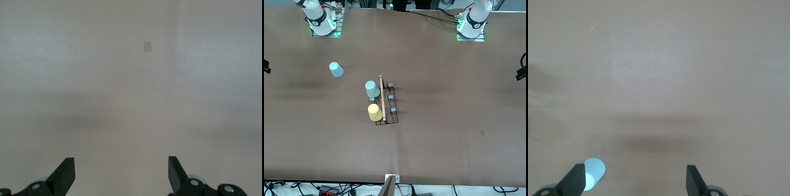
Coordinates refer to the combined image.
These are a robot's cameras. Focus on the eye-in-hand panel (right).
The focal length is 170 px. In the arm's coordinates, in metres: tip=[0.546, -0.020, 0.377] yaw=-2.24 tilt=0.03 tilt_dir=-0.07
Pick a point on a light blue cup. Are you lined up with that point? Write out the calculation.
Light blue cup: pixel (594, 172)
Spot straight below the gripper: (646, 114)
Error right in the image ≈ -0.157 m
Error up in the image ≈ -0.165 m
Image right, in the arm's axes = (cos(yaw), sin(yaw)) = (cos(-2.24), sin(-2.24)) = (-0.620, -0.784)
Image up, in the arm's axes = (-sin(yaw), cos(yaw)) = (0.784, -0.620)
Move = error right × image right + error up × image up = -0.157 × (-0.620, -0.784) + (-0.165) × (0.784, -0.620) = (-0.032, 0.225) m
Goal = tip + move = (0.546, -0.020) + (-0.032, 0.225) = (0.514, 0.205) m
Distance to move = √((-0.032)² + 0.225²) = 0.227 m
Lined up (within 0.02 m)? 0.227 ≥ 0.02, so no
